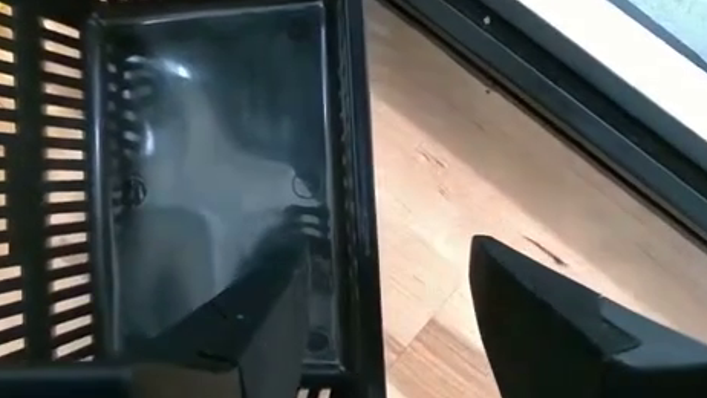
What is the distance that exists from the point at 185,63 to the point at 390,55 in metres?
0.070

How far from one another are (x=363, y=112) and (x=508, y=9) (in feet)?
0.191

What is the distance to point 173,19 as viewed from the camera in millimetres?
166

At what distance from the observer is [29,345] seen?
0.143 meters

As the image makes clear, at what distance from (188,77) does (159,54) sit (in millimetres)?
13

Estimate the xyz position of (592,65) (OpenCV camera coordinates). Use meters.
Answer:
(0.066, -0.037, 0.136)

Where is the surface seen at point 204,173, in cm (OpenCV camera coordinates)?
(-5.0, -0.9, 16.7)

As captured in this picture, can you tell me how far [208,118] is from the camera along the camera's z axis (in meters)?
0.166

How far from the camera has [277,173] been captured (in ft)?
0.539

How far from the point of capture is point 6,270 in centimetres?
14.0

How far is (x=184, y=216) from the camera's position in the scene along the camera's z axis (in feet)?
0.549

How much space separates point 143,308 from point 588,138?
15.1 centimetres

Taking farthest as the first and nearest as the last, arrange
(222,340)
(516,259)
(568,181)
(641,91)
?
(568,181)
(641,91)
(516,259)
(222,340)

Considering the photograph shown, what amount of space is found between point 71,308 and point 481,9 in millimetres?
156

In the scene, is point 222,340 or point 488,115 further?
point 488,115

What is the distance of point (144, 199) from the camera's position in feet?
0.552

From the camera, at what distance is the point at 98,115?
0.166 meters

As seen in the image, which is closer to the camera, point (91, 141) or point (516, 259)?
point (516, 259)

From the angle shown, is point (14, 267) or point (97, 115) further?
point (97, 115)

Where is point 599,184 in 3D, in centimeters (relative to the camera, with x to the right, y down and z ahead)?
(7.9, -0.5, 16.1)

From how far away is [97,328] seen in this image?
6.51 inches

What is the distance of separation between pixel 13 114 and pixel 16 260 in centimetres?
4.2

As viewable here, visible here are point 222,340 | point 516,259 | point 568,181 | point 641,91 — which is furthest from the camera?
point 568,181
